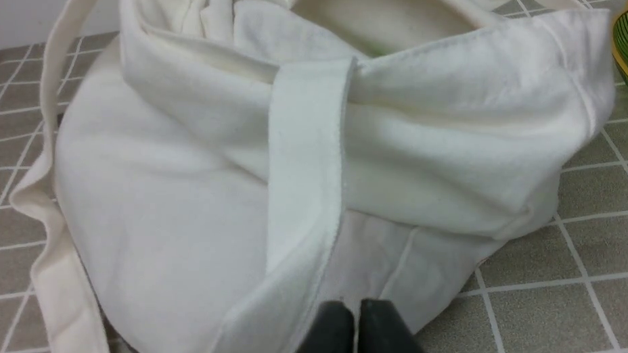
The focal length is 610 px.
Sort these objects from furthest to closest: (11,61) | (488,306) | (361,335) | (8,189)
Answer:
(11,61) → (8,189) → (488,306) → (361,335)

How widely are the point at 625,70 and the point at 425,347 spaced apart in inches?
8.06

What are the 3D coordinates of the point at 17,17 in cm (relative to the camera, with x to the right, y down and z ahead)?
(-26.9, -14.4, 57.7)

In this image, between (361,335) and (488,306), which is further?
(488,306)

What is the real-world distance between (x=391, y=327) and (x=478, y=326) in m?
0.186

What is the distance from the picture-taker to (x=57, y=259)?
341mm

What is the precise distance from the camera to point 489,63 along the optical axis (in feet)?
0.666

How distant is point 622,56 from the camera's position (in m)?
0.371

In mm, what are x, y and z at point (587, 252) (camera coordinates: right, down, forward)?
(136, 38, 297)

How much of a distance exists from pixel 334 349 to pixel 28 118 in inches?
18.03

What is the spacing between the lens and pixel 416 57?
199 millimetres

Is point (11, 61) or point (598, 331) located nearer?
point (598, 331)

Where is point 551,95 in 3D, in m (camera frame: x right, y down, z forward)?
(0.082, -0.028, 0.208)

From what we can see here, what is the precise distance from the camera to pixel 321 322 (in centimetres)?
10.3

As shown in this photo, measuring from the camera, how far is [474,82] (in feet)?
0.663

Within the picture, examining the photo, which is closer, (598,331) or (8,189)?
(598,331)

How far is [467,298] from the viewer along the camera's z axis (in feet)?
0.935

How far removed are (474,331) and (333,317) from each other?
184 millimetres

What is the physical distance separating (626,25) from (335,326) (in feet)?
1.202

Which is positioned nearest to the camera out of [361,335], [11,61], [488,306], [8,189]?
[361,335]

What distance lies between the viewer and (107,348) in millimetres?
292

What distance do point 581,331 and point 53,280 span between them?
264 millimetres

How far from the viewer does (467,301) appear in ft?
0.930
